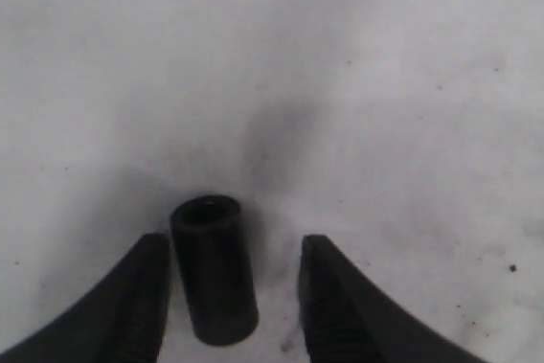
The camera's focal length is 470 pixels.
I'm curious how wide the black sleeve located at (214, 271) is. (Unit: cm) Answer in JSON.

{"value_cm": 1.8}

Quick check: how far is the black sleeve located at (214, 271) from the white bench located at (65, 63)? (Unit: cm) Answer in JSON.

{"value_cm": 6.1}

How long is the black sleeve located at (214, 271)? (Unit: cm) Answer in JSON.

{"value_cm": 3.8}

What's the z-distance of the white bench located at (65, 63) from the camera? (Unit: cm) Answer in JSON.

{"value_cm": 11.2}

